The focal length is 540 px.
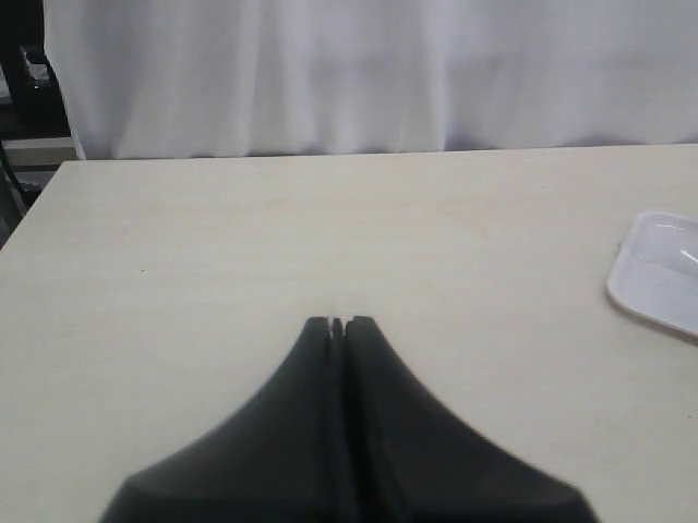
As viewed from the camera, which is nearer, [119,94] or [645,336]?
[645,336]

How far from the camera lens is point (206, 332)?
407 millimetres

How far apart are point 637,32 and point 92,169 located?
0.678m

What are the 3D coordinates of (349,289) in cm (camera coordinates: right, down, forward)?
(0.2, 4.4, 45.5)

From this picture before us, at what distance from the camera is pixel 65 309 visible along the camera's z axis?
0.425 metres

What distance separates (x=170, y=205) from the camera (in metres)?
0.571

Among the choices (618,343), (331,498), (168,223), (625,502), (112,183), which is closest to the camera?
(331,498)

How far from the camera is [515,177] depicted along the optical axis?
2.119 ft

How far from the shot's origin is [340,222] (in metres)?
0.547

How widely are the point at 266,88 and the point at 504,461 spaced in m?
0.623

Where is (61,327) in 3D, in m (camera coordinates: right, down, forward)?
(-0.216, 0.068, 0.410)

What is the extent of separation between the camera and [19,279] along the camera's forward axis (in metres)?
0.458

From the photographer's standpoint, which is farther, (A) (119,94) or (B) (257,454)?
(A) (119,94)

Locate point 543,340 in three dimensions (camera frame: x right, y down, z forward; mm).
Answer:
(148, 77, 405)

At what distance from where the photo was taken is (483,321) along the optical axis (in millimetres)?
421

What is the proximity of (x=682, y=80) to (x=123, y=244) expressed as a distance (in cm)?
70.1

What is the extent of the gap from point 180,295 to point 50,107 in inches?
18.62

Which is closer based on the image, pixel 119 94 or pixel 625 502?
pixel 625 502

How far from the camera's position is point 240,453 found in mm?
63

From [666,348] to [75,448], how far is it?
0.407 metres

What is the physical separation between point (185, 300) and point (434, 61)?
0.410 metres

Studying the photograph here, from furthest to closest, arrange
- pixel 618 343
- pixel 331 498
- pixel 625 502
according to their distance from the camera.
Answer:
pixel 618 343
pixel 625 502
pixel 331 498

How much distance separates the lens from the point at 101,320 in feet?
1.366
